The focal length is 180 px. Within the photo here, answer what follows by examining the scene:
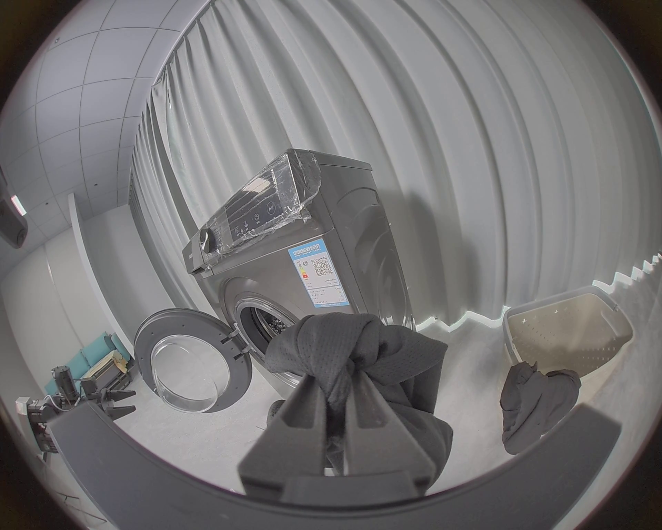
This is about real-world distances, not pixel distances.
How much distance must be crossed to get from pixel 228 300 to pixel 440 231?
798 millimetres

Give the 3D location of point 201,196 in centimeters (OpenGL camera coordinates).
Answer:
(-100.8, 52.1, -113.9)

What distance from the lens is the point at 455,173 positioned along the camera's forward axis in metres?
0.578

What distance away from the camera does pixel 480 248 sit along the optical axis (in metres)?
0.628

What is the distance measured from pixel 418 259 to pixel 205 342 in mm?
924

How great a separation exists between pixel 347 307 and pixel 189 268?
0.559 meters

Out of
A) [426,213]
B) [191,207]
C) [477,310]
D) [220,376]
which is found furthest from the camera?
[191,207]

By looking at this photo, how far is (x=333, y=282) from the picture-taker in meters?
0.264

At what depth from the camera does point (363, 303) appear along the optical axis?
0.291 metres

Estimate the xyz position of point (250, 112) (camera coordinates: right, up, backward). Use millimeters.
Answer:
(-429, 801, -714)

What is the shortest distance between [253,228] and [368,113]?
2.377 ft

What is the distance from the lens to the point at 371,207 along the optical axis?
44.0 centimetres

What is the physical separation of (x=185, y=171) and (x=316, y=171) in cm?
162.2

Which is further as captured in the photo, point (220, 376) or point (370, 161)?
point (370, 161)

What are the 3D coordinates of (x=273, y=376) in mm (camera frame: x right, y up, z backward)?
(-224, -434, -606)

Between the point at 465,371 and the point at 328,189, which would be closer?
the point at 328,189

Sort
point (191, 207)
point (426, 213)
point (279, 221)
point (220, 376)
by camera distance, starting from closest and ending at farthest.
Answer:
point (279, 221) → point (220, 376) → point (426, 213) → point (191, 207)

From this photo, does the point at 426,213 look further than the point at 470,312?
No

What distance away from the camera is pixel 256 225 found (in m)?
0.271

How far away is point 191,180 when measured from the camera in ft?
3.600

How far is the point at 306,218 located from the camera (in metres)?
0.227

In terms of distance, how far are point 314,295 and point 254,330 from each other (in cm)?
40.4
